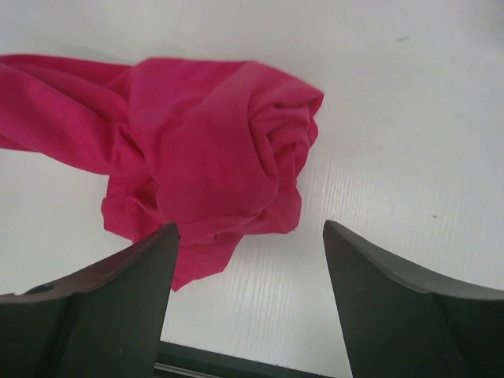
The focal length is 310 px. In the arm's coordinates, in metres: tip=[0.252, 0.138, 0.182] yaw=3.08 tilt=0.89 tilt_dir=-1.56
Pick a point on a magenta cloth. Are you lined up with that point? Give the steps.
Magenta cloth: pixel (201, 143)
Where the gripper would land if lowered vertically: (263, 215)
Offset right in the picture: about -0.041 m
Offset up in the picture: about 0.054 m
Picture right, in the arm's axes = (cos(yaw), sin(yaw)) = (cos(3.08), sin(3.08)) = (-0.998, 0.062)
Picture up, in the arm's axes = (-sin(yaw), cos(yaw)) = (-0.062, -0.998)
Move = offset right * picture right + offset up * picture up = -0.041 * (-0.998, 0.062) + 0.054 * (-0.062, -0.998) = (0.038, -0.056) m
Goal = tip + move = (0.252, 0.138) + (0.038, -0.056) = (0.290, 0.082) m
Distance to move = sqrt(0.038^2 + (-0.056)^2) = 0.068 m
Lined up (within 0.02 m)? 0.068 >= 0.02, so no
